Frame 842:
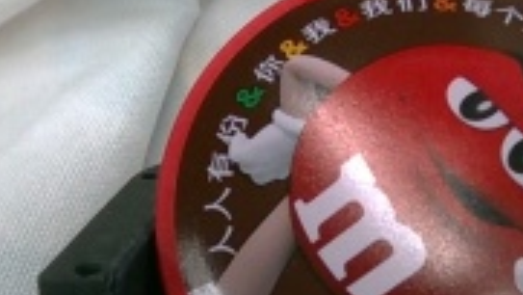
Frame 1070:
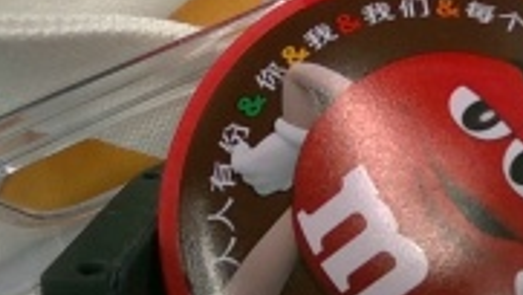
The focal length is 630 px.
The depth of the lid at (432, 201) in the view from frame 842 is 2 in.
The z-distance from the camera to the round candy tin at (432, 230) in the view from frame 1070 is 3 in.
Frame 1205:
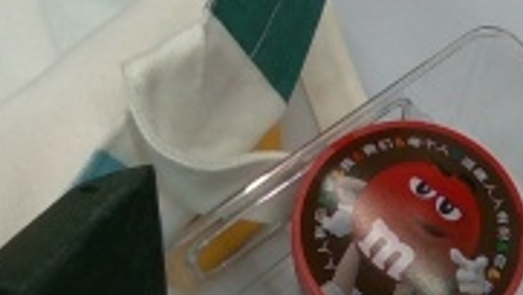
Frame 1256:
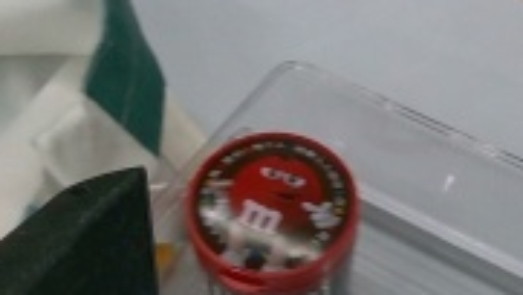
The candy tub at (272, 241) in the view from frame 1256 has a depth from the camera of 9 in.
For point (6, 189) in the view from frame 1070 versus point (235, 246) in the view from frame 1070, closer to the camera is point (235, 246) in the view from frame 1070.
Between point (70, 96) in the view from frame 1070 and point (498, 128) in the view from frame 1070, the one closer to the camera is point (498, 128) in the view from frame 1070.
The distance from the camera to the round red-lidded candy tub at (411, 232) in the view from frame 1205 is 6 in.
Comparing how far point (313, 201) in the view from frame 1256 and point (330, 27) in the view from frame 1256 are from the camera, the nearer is point (313, 201) in the view from frame 1256.
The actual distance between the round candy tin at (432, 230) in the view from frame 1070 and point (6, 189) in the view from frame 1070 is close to 3 in.
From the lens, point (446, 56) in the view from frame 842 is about 3 in away.
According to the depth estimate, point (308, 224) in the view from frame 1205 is 7 in from the camera.
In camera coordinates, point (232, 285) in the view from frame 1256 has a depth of 9 in.
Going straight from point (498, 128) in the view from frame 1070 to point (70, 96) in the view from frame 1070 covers 2 in.
